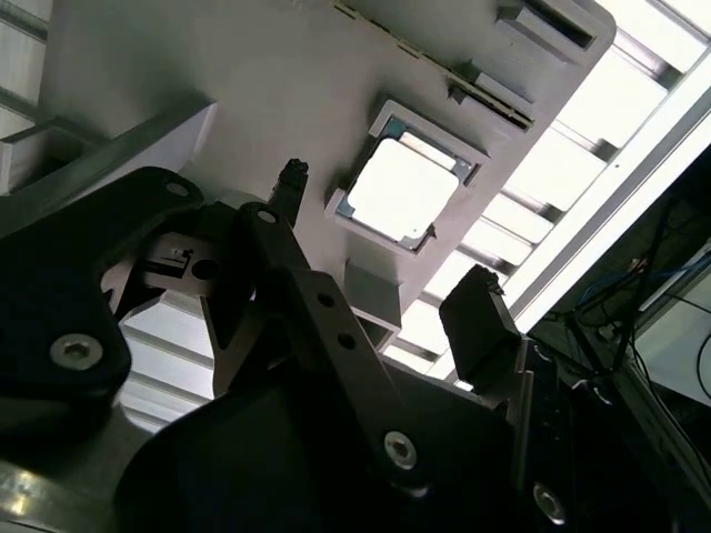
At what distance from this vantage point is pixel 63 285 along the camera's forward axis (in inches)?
2.65

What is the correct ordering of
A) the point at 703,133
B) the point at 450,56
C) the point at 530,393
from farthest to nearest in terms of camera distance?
the point at 703,133 → the point at 450,56 → the point at 530,393

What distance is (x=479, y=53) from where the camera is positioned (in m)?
0.191

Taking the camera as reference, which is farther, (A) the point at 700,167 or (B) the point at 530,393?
(A) the point at 700,167

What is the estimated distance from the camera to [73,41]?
7.67 inches

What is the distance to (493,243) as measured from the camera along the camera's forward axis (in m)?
0.249

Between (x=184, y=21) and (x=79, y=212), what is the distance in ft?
0.472

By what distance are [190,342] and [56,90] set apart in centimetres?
16.4

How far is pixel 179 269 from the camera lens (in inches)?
3.87

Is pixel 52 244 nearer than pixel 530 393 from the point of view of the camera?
Yes

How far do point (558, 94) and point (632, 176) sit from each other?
66 millimetres

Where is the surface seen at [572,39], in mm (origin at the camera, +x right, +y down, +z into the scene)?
(85, -87, 169)

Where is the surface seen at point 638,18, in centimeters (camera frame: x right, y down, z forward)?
(12.3, -10.6, 18.8)

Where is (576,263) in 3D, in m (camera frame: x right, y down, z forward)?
(0.129, 0.000, 0.254)

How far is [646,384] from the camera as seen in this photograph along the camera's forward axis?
1.003m

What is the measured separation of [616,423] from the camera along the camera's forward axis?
0.097 m

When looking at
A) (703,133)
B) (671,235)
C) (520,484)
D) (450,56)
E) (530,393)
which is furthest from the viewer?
(671,235)

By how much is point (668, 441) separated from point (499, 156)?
3.408ft

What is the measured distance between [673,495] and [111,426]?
10.0cm

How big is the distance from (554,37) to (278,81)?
11.6cm

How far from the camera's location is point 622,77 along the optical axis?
7.92 inches

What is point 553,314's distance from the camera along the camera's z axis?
1183 mm
